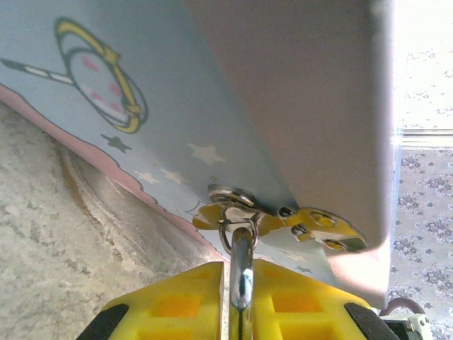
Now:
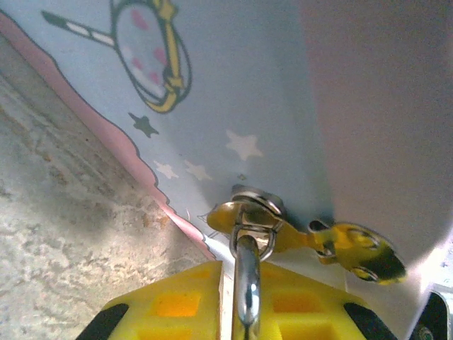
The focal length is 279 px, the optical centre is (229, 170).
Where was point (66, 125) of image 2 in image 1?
[125, 217]
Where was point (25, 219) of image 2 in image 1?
[96, 289]
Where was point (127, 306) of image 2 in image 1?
on the gripper
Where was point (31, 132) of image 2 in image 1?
[104, 225]
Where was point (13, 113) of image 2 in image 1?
[96, 215]
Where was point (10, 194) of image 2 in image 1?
[89, 272]
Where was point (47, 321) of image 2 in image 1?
out of view
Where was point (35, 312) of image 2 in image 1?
out of view
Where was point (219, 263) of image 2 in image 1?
on the gripper
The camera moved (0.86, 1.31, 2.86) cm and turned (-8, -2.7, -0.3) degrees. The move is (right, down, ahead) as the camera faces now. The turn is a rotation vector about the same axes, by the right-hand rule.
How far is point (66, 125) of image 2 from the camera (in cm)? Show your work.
Same point in image 1: (125, 217)
Lens distortion: small
With the camera's turn undone = (125, 217) rotated by (8, 2.7, 0.3) degrees = (141, 177)
Shift in x = 141 - 66 = 75 px
Pixels from centre = 141 - 229 = -88 px
Depth = (focal length * move right - pixels from centre * move ahead) / shift = (279 * 0.86 - (-88) * 2.86) / 75 = (239.94 - (-251.68)) / 75 = 491.62 / 75 = 6.6 cm
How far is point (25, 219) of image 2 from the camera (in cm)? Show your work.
Same point in image 1: (96, 289)
Lens distortion: small
With the camera's turn undone = (96, 289) rotated by (8, 2.7, 0.3) degrees = (117, 243)
Shift in x = 117 - 25 = 92 px
Pixels from centre = 117 - 229 = -112 px
Depth = (focal length * move right - pixels from centre * move ahead) / shift = (279 * 0.86 - (-112) * 2.86) / 92 = (239.94 - (-320.32)) / 92 = 560.26 / 92 = 6.1 cm
